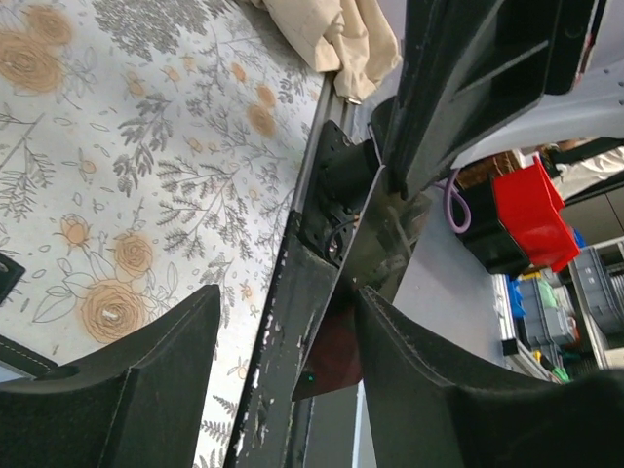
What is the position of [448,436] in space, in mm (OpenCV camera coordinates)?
(20, 30, 62)

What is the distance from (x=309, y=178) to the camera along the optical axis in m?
0.457

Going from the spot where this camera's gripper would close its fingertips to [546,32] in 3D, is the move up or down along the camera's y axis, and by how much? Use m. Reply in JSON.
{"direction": "up", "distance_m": 0.093}

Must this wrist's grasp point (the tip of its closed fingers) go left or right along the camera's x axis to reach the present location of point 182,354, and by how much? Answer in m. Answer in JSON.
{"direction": "left", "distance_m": 0.022}

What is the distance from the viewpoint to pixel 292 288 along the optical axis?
375 mm

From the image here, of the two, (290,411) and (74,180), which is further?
(290,411)

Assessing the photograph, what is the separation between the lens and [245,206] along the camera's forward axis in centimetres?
37.0

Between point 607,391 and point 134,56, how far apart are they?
37.8 cm

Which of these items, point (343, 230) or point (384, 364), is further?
point (343, 230)

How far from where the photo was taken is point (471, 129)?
0.163 meters

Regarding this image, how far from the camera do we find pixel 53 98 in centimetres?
26.7

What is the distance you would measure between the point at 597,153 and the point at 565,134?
1.169 metres

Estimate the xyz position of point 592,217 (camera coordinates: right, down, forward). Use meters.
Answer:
(3.010, -0.171, 4.609)

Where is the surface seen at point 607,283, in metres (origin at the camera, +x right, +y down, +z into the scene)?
(2.683, 0.449, 3.888)

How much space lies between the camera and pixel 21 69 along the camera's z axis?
0.258m

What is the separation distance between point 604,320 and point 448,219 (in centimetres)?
387.4

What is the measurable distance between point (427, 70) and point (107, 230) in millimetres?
217

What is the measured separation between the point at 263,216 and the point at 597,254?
4657mm

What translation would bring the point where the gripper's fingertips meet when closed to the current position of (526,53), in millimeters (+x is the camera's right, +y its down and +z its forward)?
(86, -86, 5)

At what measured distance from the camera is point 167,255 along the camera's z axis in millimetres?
291

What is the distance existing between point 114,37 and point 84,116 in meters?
0.088

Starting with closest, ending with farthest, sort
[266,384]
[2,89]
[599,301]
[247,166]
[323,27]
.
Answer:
[2,89]
[266,384]
[247,166]
[323,27]
[599,301]

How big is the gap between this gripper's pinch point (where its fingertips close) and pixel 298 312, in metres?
0.225

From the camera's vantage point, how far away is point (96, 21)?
0.317m

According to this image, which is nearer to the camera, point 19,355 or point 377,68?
point 19,355

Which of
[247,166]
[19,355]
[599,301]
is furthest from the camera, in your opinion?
[599,301]

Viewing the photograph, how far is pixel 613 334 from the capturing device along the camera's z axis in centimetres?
366.8
